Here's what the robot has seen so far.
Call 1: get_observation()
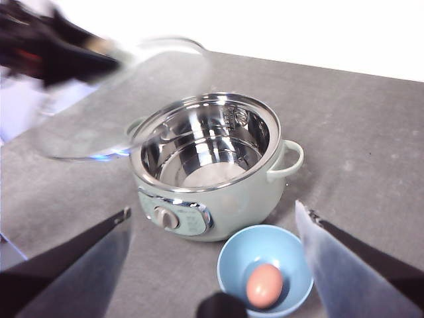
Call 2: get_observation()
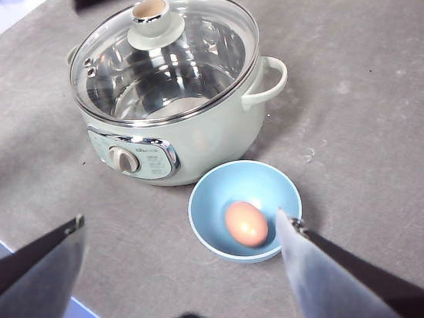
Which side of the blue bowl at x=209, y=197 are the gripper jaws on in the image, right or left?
Left
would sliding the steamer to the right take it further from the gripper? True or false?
True
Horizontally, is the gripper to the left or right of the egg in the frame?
Left
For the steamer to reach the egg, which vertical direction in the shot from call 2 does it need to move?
Down
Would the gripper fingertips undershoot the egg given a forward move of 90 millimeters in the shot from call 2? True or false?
True
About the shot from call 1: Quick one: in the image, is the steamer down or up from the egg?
Up
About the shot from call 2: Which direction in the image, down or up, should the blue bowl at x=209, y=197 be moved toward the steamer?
Up
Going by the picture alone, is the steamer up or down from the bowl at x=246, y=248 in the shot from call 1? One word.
Up
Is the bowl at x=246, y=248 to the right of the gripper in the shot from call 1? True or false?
True
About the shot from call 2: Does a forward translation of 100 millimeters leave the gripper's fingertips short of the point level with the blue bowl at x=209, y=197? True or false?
True
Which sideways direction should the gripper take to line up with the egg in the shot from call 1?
Right
